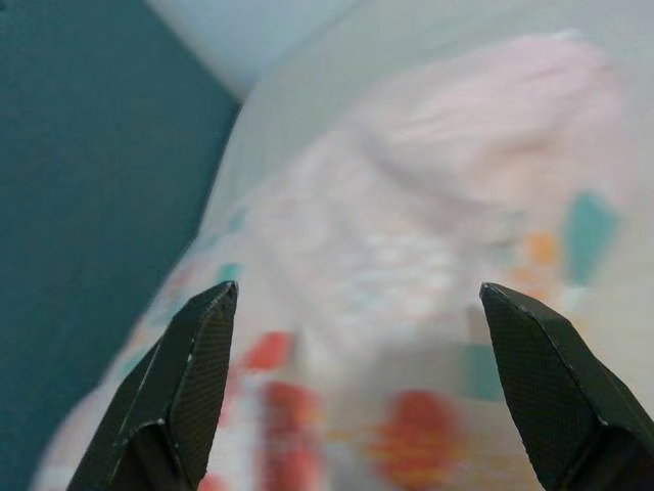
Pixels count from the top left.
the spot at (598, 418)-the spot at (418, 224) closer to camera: the spot at (598, 418)
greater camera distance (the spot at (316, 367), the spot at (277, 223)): the spot at (277, 223)
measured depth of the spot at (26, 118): 18.4 inches
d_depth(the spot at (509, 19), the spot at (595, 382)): 12.5 inches
